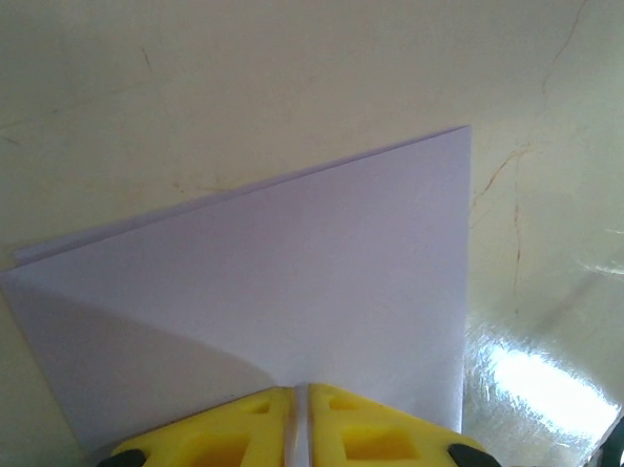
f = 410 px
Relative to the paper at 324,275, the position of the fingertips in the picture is lower.
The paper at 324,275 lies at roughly 9cm from the camera.
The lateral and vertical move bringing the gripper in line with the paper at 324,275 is 1cm right and 3cm up.
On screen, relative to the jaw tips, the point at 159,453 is lower.
